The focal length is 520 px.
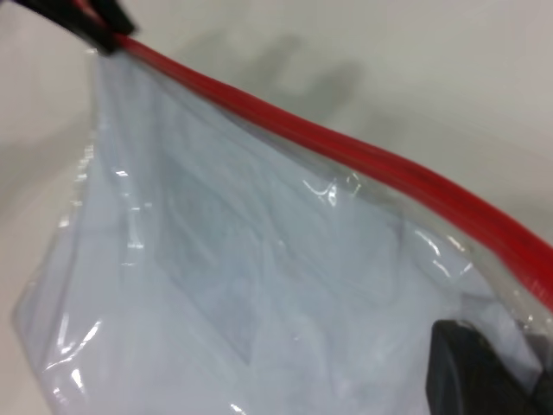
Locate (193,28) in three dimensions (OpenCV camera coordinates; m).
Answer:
(-0.062, -0.144, 0.415)

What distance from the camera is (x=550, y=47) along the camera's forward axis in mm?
250

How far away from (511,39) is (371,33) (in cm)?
8.1

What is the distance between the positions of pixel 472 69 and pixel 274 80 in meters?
0.122

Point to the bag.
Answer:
(260, 284)

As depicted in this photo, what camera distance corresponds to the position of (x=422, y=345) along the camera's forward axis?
20.7 cm

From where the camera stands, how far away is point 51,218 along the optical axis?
1.301 feet

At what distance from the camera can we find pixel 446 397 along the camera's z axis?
98mm

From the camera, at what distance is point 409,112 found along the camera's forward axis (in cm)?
27.2

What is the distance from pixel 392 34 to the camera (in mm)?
306

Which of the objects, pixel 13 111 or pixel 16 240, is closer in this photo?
pixel 16 240

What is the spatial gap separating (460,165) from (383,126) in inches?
1.93

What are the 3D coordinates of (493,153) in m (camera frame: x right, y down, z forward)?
(0.100, -0.026, 0.238)

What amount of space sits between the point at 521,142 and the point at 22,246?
347 mm

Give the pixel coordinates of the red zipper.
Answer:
(346, 146)

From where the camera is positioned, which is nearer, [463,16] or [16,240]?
[463,16]

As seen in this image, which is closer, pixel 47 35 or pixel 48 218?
pixel 48 218

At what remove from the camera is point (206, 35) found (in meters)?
0.401

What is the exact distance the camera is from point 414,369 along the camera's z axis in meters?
0.207
